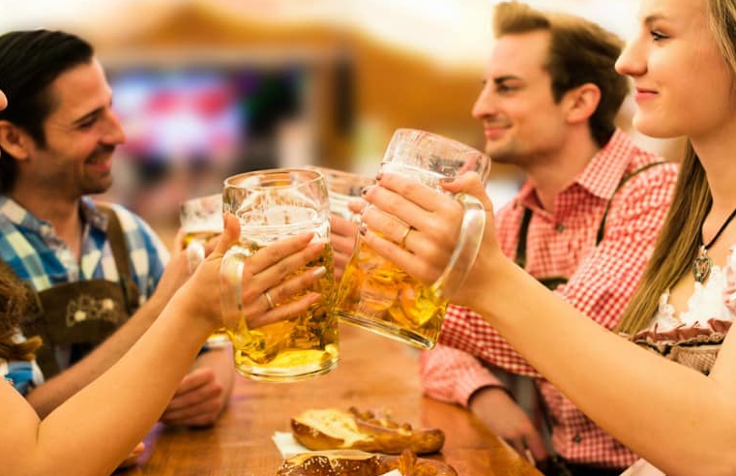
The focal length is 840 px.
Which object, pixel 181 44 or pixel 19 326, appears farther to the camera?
pixel 181 44

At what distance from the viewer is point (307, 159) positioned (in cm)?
419

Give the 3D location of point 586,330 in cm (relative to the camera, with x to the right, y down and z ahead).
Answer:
(27, 11, 102)

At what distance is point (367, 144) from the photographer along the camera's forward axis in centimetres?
413

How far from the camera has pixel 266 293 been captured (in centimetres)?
96

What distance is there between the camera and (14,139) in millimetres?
1888

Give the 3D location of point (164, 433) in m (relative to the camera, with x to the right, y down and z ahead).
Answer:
(-0.35, 0.34, 1.46)

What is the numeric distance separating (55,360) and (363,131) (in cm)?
256

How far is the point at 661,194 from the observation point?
6.27 feet

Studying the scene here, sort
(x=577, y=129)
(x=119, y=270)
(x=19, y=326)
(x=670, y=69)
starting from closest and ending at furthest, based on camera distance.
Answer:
(x=670, y=69) < (x=19, y=326) < (x=119, y=270) < (x=577, y=129)

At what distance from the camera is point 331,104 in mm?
4216

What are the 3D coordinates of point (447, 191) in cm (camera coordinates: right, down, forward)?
(10, -6, 101)

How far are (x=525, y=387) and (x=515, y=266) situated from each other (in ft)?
3.58

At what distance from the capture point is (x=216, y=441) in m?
1.41

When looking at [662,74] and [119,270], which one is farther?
[119,270]

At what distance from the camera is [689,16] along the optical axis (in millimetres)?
1226

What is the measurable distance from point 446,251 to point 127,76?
3367 millimetres

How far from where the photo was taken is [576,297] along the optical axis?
69.9 inches

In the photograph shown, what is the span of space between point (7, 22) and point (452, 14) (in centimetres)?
203

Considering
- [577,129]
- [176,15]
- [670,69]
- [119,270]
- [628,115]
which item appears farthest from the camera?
[176,15]

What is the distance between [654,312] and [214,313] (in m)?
0.76

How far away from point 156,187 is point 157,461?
9.37ft

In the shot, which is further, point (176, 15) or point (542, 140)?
point (176, 15)
